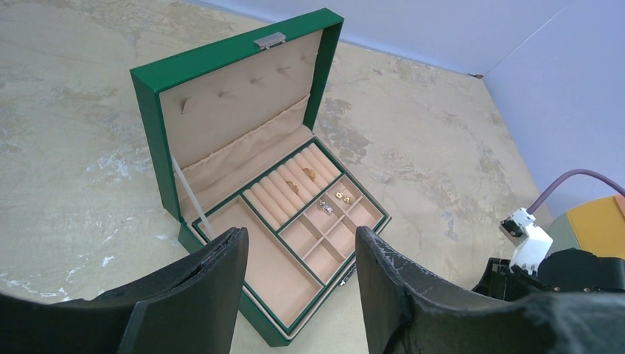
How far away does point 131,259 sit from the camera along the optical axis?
35.2cm

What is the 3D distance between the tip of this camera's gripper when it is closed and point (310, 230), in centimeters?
26.3

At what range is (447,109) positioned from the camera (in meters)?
0.766

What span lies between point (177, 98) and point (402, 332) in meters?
0.240

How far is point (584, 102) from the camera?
0.719m

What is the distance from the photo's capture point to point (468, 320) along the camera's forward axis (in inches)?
1.70

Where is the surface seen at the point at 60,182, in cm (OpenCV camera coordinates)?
(-29.3, 0.3, 35.7)

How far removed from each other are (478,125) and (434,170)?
26.0 centimetres

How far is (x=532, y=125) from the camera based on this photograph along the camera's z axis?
32.21 inches

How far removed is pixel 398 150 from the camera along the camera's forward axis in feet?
2.045

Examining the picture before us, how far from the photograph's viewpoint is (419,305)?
61 millimetres

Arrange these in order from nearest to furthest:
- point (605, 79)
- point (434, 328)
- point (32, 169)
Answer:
point (434, 328) < point (32, 169) < point (605, 79)

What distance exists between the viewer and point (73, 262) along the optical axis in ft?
1.077

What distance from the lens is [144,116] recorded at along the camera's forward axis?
0.240 m

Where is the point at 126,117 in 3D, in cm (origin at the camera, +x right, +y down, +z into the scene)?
(-25.8, -8.4, 42.4)

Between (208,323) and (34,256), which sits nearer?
(208,323)

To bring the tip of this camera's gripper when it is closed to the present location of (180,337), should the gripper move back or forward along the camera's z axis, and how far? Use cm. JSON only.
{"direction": "back", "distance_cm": 7.5}

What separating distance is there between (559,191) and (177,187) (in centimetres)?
84.1

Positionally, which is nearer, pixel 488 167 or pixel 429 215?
pixel 429 215

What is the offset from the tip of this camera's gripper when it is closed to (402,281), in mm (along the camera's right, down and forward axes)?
(30, 1, -66)

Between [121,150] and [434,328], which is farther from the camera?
[121,150]

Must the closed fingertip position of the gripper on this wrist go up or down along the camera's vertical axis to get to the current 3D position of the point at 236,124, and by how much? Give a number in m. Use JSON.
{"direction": "up", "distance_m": 0.084}

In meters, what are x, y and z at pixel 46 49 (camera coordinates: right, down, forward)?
(-0.363, -0.175, 0.421)

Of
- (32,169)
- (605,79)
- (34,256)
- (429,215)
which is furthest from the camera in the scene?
(605,79)

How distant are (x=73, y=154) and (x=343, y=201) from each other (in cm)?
34.4

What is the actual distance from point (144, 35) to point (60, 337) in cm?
57.2

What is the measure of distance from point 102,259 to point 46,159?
137 millimetres
